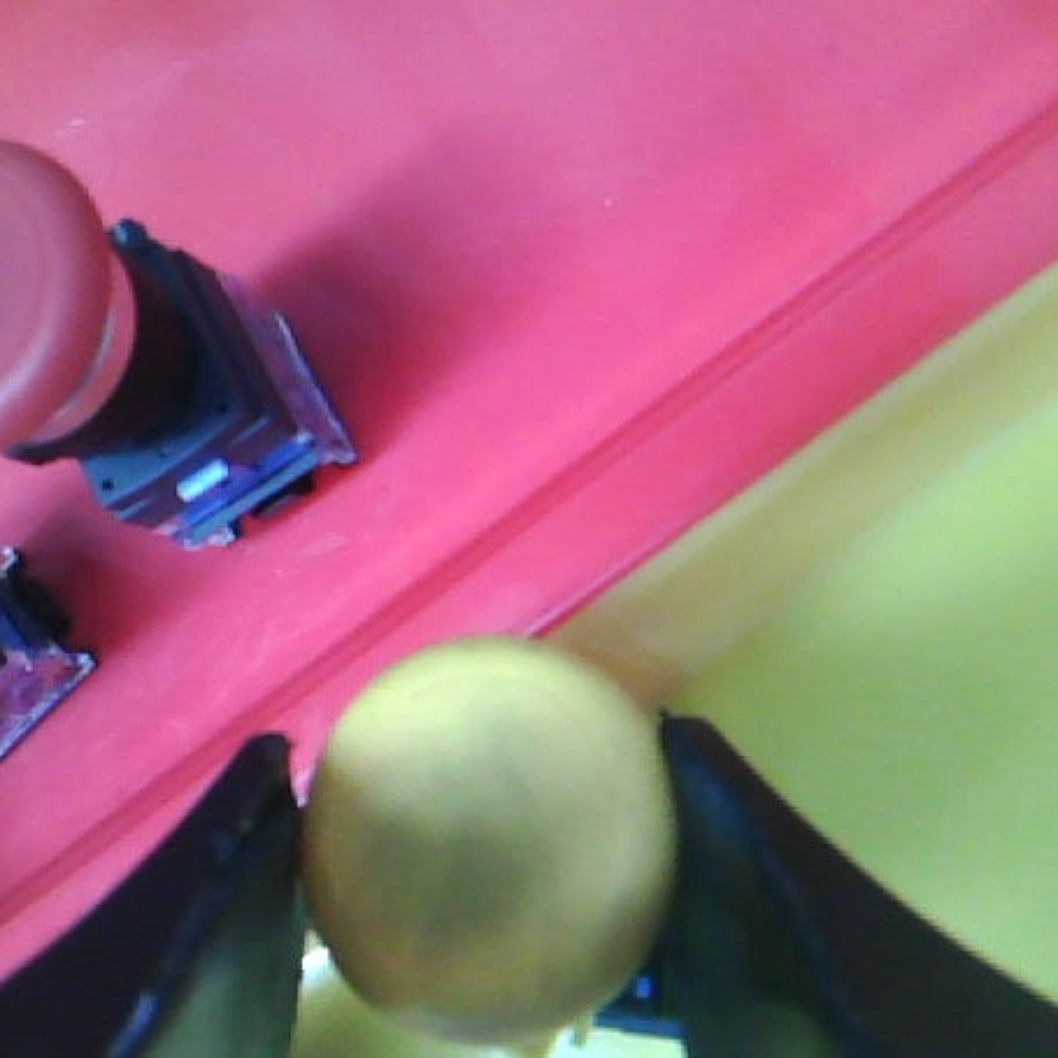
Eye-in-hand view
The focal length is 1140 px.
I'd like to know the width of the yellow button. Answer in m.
Roughly 0.033 metres.
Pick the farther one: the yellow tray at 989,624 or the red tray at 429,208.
Farther: the red tray
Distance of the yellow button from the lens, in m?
Looks like 0.098 metres.
